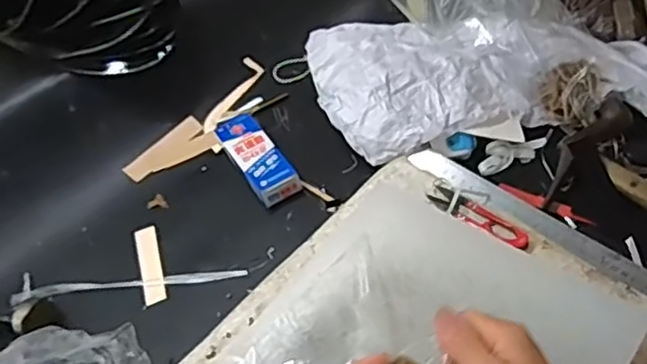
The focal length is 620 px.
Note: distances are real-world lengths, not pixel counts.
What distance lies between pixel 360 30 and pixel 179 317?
343 millimetres

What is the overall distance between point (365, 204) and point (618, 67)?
289 mm

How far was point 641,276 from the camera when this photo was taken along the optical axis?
1.575 ft

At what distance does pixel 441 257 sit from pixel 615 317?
0.478 feet

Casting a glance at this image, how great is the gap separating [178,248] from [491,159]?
0.303m

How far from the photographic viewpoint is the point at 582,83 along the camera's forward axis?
0.597 m

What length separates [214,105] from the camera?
72.7 centimetres

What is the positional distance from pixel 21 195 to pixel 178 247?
150 millimetres

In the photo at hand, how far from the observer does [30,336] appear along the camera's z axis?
0.381 metres

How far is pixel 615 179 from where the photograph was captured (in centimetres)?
54.0

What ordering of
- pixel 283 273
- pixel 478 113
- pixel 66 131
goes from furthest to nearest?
pixel 66 131
pixel 478 113
pixel 283 273

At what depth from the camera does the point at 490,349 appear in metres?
0.358

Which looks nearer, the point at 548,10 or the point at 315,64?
the point at 548,10

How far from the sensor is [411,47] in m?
0.641

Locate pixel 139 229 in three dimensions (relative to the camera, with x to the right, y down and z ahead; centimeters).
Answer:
(-16.3, 4.8, 64.2)

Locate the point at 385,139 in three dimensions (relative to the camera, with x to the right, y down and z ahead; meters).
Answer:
(0.062, -0.040, 0.606)

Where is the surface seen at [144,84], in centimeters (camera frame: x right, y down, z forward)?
(-16.6, -9.1, 70.5)

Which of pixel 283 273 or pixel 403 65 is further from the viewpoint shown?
pixel 403 65

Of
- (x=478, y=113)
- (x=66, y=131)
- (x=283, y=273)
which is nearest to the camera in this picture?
(x=283, y=273)

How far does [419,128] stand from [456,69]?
0.076 meters

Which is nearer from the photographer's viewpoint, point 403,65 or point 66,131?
point 403,65

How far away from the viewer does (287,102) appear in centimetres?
71.7

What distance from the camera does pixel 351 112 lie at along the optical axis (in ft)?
2.034
